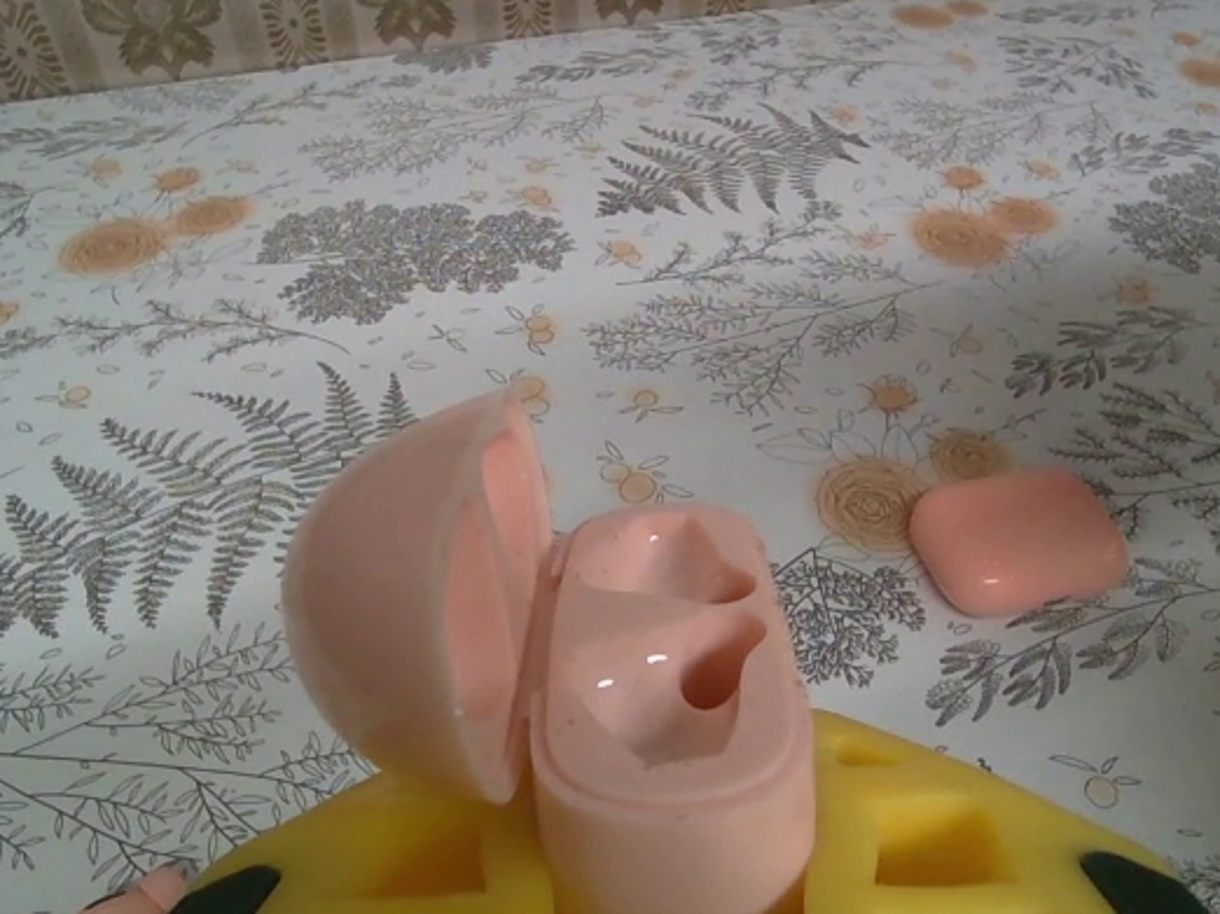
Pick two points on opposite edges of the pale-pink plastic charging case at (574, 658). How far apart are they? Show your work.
Real size ≈ 4.5 cm
Endpoints: (366, 454), (800, 879)
Size in pixels = sqrt((800 - 366)^2 + (879 - 454)^2) = 607 px
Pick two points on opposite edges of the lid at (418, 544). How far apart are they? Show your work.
Real size ≈ 2.9 cm
Endpoints: (391, 769), (435, 414)
Size in pixels = sqrt((435 - 391)^2 + (769 - 414)^2) = 358 px
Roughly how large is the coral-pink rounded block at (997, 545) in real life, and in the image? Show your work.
Real size ≈ 5.8 cm
Endpoints: (925, 563), (1109, 519)
Size in pixels = sqrt((1109 - 925)^2 + (563 - 519)^2) = 189 px
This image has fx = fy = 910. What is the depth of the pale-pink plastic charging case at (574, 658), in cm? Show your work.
Depth = focal length * real size / size in pixels = 910 * 4.5 / 607 = 6.7 cm
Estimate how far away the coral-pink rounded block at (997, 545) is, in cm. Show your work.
Depth = focal length * real size / size in pixels = 910 * 5.8 / 189 = 27.9 cm
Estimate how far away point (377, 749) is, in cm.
6.4
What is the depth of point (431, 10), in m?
0.558
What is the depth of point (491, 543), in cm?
7.1
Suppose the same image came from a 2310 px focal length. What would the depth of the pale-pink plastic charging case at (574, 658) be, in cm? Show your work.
Depth = focal length * real size / size in pixels = 2310 * 4.5 / 607 = 17.1 cm
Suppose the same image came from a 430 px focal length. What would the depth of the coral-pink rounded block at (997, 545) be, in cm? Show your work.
Depth = focal length * real size / size in pixels = 430 * 5.8 / 189 = 13.2 cm
